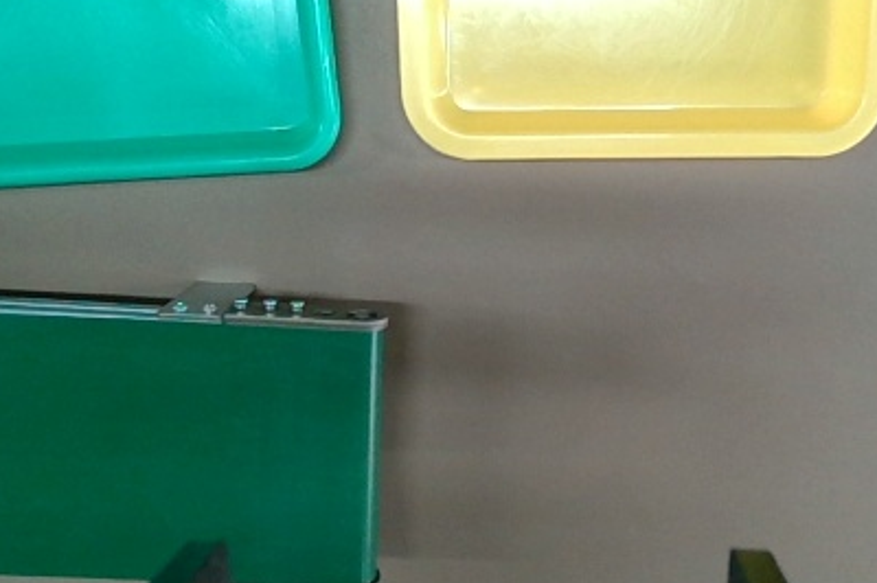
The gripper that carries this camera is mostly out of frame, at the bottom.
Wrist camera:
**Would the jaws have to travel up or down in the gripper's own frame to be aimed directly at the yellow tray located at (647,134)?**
It's up.

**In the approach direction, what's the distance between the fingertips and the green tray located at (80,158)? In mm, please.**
311 mm along the approach axis.

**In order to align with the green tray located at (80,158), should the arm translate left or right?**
The answer is left.

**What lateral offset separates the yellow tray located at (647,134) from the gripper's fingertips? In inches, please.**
That's 2.8 in to the right.

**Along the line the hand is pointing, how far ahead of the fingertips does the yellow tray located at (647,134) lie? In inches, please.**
Roughly 12.5 in.

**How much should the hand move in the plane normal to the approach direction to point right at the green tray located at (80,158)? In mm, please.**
It's 239 mm to the left and 80 mm up in the gripper's frame.

